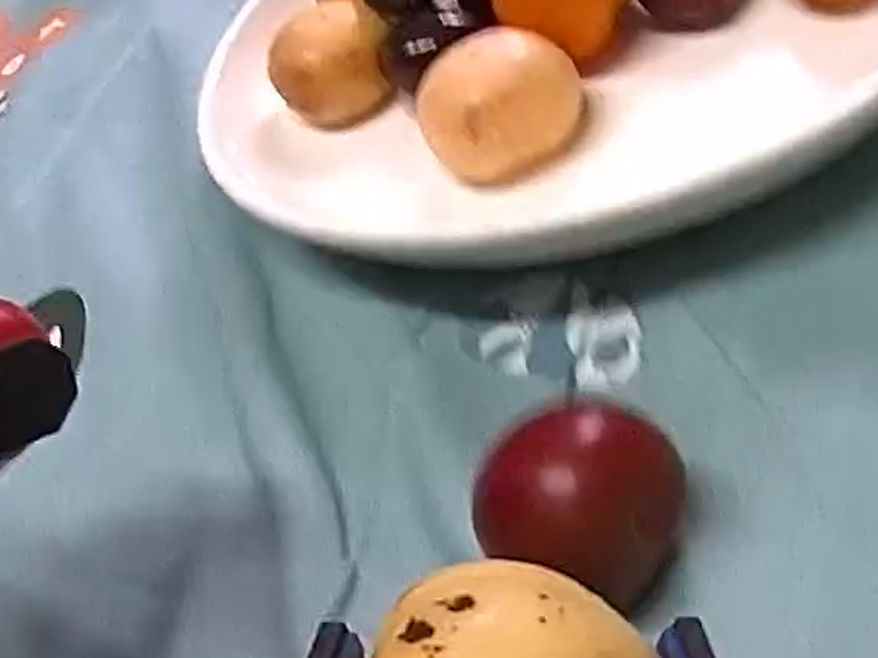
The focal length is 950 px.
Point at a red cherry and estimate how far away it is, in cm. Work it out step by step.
Position in the image: (585, 482)
Opposite edges: (487, 454), (677, 531)
Apparent size = sqrt((677 - 487)^2 + (531 - 454)^2) = 205 px
Physical size: about 3.7 cm
Distance from the camera = focal length * physical size / apparent size = 950 * 3.7 / 205 = 17.1 cm
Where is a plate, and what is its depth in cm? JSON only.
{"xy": [696, 127], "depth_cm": 24.6}
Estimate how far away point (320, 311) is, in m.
0.258
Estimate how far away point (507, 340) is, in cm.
23.2
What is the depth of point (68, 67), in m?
0.444
